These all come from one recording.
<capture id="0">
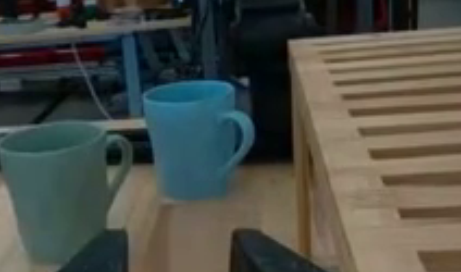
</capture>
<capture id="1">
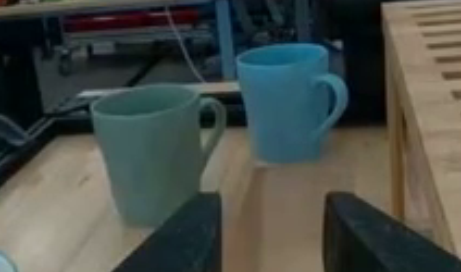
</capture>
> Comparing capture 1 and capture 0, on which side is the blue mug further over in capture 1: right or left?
right
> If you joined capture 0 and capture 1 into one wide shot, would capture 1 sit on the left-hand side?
yes
